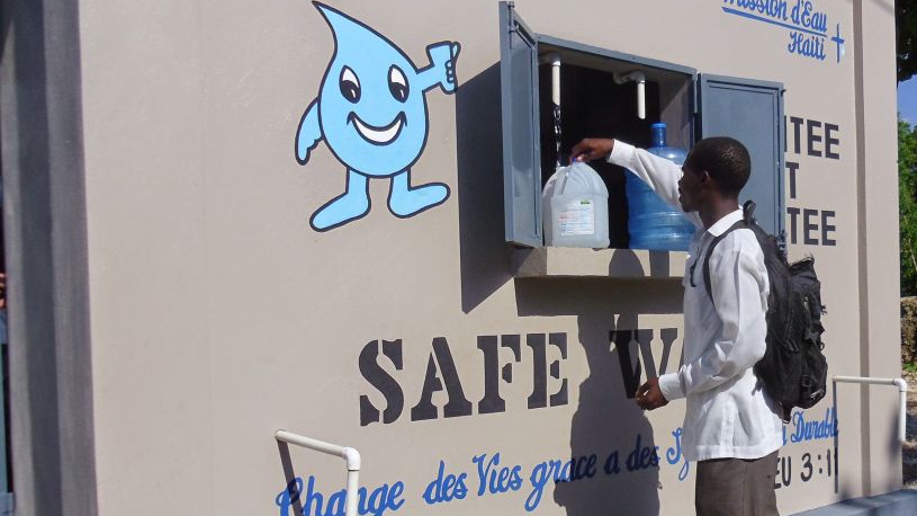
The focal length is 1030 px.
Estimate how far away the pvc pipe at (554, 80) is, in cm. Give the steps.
Edge pixels: (554, 54), (555, 106)
True size ≈ 18.4 cm
Apparent size = sqrt((555 - 554)^2 + (106 - 54)^2) = 52 px
Depth = focal length * true size / apparent size = 1030 * 18.4 / 52 = 364.5 cm
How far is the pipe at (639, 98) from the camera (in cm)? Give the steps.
Edge pixels: (634, 70), (640, 120)
True size ≈ 19.1 cm
Apparent size = sqrt((640 - 634)^2 + (120 - 70)^2) = 50 px
Depth = focal length * true size / apparent size = 1030 * 19.1 / 50 = 393.5 cm
